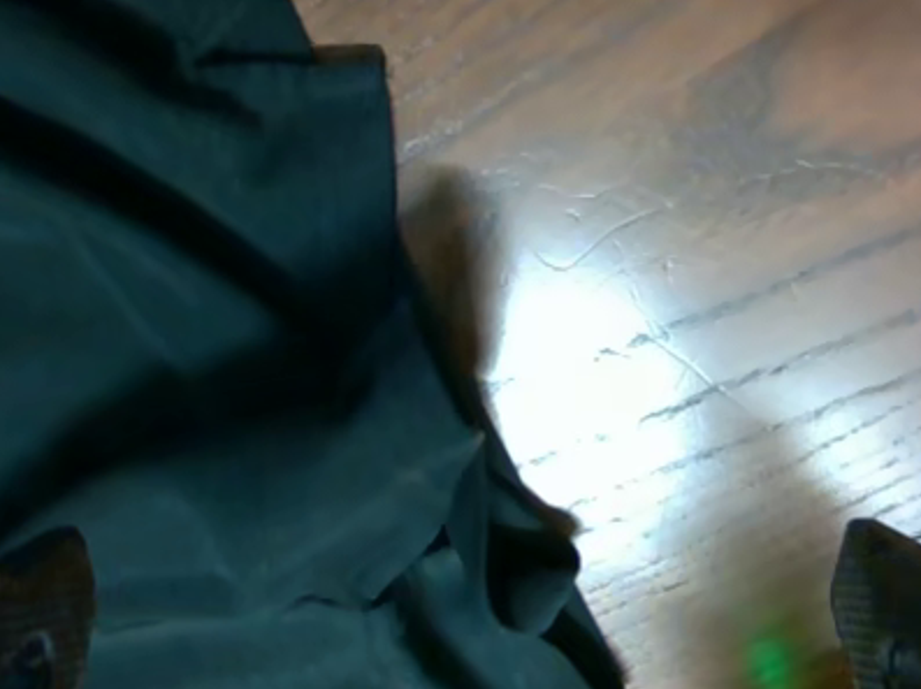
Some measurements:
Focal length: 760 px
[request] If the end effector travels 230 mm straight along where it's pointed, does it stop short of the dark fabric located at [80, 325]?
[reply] nope
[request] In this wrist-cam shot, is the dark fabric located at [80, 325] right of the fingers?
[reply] nope
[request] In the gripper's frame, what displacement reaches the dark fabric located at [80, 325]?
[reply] left by 109 mm; down by 22 mm; forward by 121 mm
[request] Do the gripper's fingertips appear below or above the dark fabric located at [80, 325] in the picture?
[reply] below
